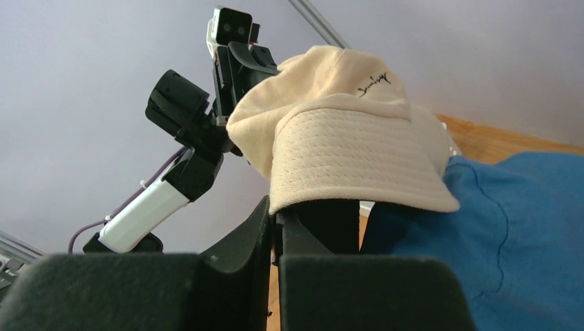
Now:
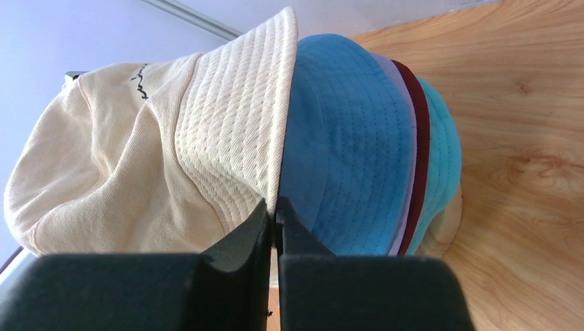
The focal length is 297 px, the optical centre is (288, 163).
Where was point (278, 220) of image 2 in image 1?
on the gripper
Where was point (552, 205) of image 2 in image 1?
out of view
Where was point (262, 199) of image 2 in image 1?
moved
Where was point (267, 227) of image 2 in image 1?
on the gripper
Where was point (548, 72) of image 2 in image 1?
out of view
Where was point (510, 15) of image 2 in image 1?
out of view
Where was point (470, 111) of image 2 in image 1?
out of view
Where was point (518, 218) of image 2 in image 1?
out of view
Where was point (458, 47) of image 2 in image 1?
out of view
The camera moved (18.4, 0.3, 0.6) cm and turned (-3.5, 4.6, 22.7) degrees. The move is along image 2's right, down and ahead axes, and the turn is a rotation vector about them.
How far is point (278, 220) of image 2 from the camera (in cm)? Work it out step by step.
In image 1: it moves with the camera, so can't triangulate
Depth ≈ 10.7 cm
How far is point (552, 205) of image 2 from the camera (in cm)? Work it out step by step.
In image 1: out of view, so can't triangulate
Depth ≈ 21.2 cm
